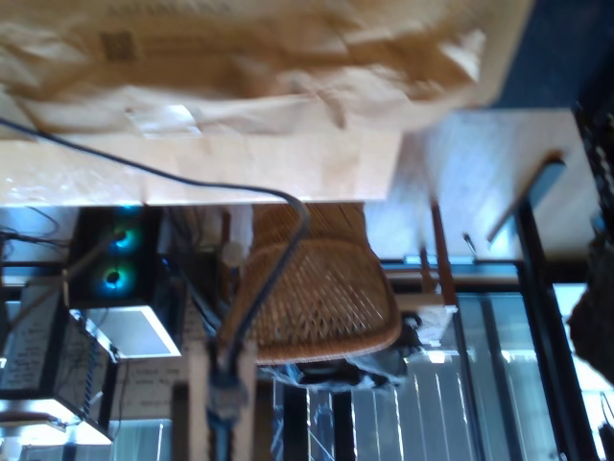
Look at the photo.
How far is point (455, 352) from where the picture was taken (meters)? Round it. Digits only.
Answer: 2.8
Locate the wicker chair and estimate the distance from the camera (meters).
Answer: (317, 288), 1.5 meters
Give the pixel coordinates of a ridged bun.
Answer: not in view
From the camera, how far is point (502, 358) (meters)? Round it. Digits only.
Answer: 2.7
